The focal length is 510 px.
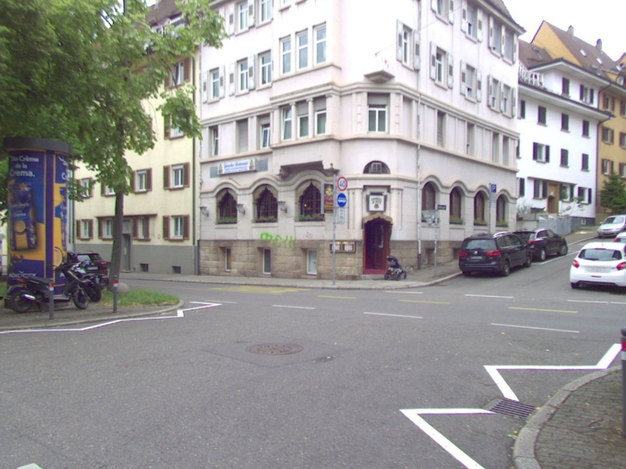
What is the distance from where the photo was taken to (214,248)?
2740cm

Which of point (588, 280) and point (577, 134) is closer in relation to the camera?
point (588, 280)

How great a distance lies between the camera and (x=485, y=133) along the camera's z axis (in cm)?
2981

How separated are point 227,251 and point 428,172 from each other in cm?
1097

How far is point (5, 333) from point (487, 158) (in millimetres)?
26910

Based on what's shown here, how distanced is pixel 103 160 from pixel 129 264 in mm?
20071

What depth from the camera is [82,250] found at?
37245 millimetres

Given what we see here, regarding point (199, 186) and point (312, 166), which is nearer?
point (312, 166)

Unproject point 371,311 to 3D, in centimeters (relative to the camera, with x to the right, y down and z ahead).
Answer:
(149, 191, 1293)

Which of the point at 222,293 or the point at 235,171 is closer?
the point at 222,293

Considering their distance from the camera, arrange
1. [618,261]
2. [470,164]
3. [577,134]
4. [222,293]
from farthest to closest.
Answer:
[577,134] > [470,164] > [222,293] > [618,261]

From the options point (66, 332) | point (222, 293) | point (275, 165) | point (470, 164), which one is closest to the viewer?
point (66, 332)

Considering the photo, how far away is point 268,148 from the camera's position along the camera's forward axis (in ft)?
78.9

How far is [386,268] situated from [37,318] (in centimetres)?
1324

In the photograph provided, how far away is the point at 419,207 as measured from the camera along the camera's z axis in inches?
997

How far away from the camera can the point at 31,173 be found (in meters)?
12.6

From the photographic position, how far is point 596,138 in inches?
1981

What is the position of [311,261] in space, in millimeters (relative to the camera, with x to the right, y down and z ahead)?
(-76, 1165, 23043)

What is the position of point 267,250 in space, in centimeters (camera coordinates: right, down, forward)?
(-220, 77, 2483)

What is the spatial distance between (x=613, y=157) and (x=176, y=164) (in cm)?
4492

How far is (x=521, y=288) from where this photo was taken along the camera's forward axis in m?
19.0

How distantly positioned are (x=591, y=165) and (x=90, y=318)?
4982cm

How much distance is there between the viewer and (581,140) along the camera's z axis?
48.2 meters
